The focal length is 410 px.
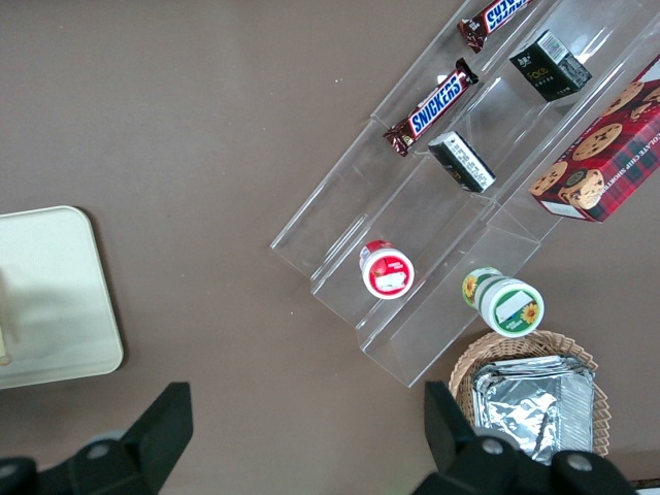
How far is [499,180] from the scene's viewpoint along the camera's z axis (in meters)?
0.558

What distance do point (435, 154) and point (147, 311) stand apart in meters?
0.464

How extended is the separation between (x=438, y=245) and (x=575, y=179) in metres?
0.238

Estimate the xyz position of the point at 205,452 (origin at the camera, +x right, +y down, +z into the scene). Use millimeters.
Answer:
(-206, 328, 649)

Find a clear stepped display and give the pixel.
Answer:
(454, 197)

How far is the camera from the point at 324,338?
62.4 centimetres

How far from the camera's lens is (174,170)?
0.572 meters

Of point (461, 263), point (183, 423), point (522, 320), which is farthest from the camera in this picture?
point (461, 263)

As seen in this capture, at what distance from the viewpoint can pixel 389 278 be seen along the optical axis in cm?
40.6

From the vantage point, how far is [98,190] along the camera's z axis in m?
0.573

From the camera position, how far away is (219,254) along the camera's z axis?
1.954 feet

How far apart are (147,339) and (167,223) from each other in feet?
0.595

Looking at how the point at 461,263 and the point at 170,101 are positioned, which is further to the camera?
the point at 170,101

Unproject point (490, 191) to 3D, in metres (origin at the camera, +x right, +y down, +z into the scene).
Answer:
(0.196, -0.068, 0.522)

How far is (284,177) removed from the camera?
0.580 m

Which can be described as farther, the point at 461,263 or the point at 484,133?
the point at 484,133

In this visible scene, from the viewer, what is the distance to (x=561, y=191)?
1.277 ft

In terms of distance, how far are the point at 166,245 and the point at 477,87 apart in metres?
0.483
